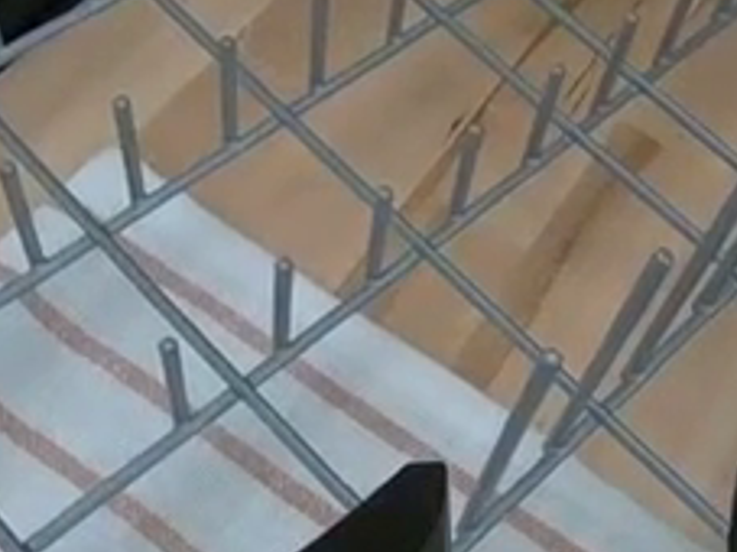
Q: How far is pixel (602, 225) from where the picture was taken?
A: The distance from the camera to pixel (602, 225) is 14.2 in.
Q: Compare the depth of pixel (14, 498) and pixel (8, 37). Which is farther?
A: Comparing pixel (8, 37) and pixel (14, 498), the more distant object is pixel (8, 37).
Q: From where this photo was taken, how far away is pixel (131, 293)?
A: Pixel (131, 293) sits 13.2 in from the camera.
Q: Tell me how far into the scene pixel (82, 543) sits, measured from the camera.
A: The z-distance from the camera to pixel (82, 543) is 11.6 in.
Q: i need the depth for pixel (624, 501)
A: In camera coordinates, pixel (624, 501) has a depth of 12.2 in.
